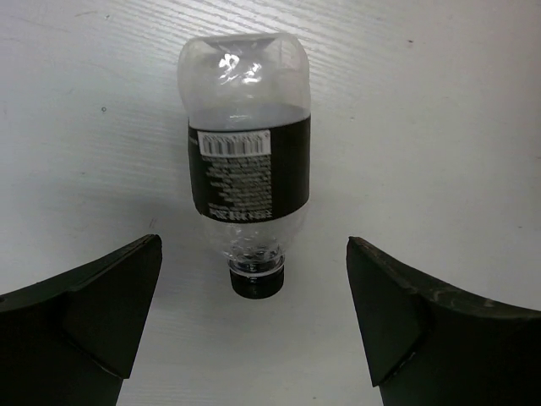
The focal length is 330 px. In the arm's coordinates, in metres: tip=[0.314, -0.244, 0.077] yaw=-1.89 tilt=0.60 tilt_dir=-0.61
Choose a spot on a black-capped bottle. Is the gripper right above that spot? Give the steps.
Black-capped bottle: at (247, 183)
Going straight down, the gripper lands at: (247, 231)
Error right in the image ~ -0.001 m
Error up in the image ~ 0.026 m
Image right, in the arm's axes = (cos(yaw), sin(yaw)) = (cos(-1.89), sin(-1.89)) = (-0.314, -0.949)
Image up, in the arm's axes = (-sin(yaw), cos(yaw)) = (0.949, -0.314)
Move = error right * image right + error up * image up = -0.001 * (-0.314, -0.949) + 0.026 * (0.949, -0.314) = (0.025, -0.007) m
New position = tip + move = (0.314, -0.244) + (0.025, -0.007) = (0.339, -0.251) m
Distance to move = sqrt(0.025**2 + (-0.007)**2) = 0.026 m
Lined up (within 0.02 m)? 0.026 >= 0.02, so no
